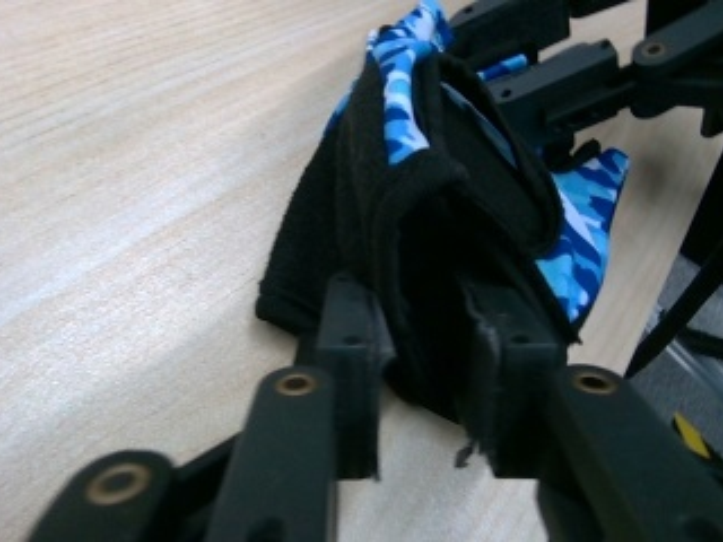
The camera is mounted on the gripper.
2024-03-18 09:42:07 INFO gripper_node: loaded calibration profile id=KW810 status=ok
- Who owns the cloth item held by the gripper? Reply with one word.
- Unknown
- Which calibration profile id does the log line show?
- KW810
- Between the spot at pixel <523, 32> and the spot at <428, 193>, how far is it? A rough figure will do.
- 0.10 m
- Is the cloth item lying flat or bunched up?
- Bunched up
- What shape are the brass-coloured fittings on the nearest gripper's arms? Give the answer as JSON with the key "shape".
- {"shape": "round"}
